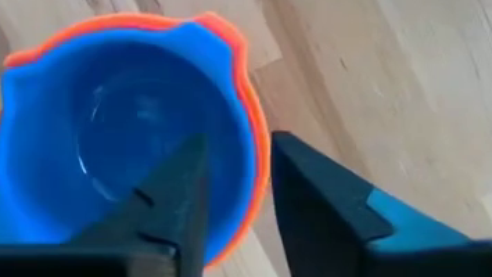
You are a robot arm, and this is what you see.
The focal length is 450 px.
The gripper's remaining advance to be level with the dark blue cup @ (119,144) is 5.5 cm.
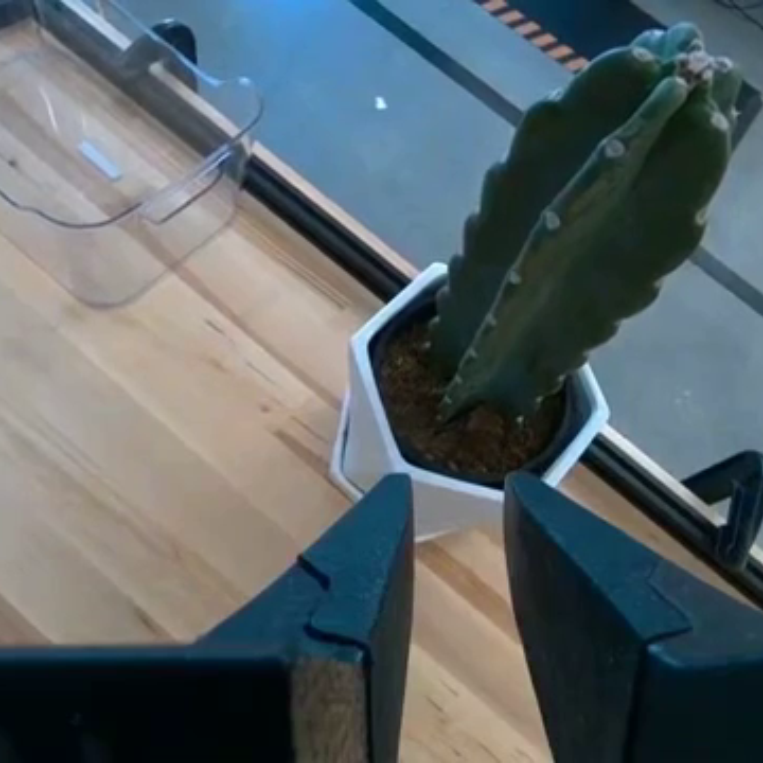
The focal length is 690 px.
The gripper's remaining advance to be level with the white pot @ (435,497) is 21.7 cm.
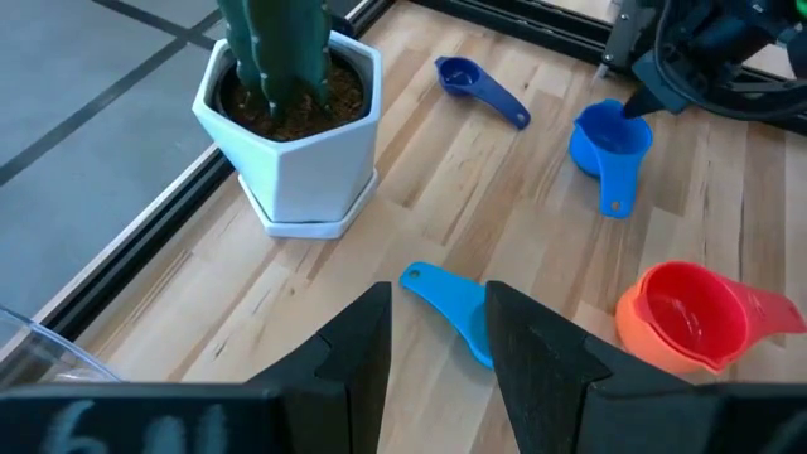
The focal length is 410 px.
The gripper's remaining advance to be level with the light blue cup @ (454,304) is 20.0 cm.
